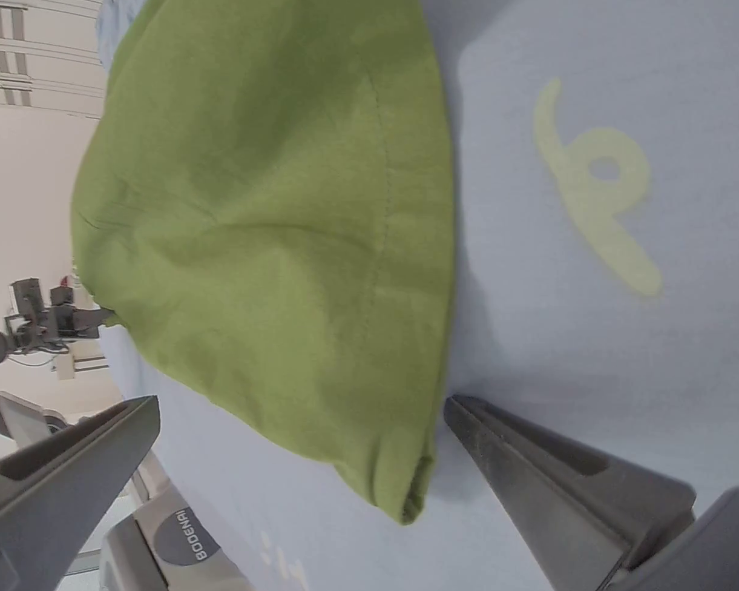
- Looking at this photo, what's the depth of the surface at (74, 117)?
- 1.352 m
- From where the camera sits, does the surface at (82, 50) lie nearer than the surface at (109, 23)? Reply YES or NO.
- NO
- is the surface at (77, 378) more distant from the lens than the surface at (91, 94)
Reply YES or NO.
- YES
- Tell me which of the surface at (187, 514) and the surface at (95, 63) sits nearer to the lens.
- the surface at (187, 514)
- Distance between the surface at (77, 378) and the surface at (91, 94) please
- 2.589 m
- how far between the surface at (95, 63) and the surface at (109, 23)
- 0.876 m
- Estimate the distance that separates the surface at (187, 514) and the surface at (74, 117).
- 2.606 m
